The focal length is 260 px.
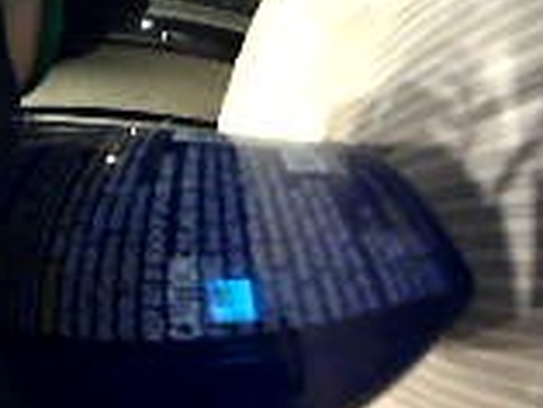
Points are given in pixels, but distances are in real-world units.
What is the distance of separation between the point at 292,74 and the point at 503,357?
196mm

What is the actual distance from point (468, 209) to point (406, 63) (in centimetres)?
5.2

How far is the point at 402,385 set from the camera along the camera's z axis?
69mm

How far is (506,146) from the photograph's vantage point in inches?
1.55

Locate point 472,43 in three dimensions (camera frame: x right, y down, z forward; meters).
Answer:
(0.049, -0.042, 0.045)

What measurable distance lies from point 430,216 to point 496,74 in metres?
0.040

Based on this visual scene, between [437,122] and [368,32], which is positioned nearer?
[437,122]

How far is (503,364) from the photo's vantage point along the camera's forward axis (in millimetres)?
38

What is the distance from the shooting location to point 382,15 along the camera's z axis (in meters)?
0.082

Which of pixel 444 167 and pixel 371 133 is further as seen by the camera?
pixel 371 133

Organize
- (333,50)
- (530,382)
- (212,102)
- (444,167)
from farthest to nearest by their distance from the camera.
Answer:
(212,102) → (333,50) → (444,167) → (530,382)

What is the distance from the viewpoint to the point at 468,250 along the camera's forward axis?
50mm

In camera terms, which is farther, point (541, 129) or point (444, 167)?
point (444, 167)

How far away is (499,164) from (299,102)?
135mm

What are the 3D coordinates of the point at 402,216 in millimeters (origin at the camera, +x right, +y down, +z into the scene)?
(31, 3, 58)

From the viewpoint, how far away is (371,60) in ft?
0.290

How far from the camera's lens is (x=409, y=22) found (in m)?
0.067

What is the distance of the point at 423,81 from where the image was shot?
63mm

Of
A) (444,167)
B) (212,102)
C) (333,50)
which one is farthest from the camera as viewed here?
(212,102)

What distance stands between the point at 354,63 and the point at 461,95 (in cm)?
6.2

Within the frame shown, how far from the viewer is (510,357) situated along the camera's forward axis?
0.036 metres

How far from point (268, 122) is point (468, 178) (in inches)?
7.59

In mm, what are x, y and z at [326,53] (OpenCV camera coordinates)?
(26, -82, 127)
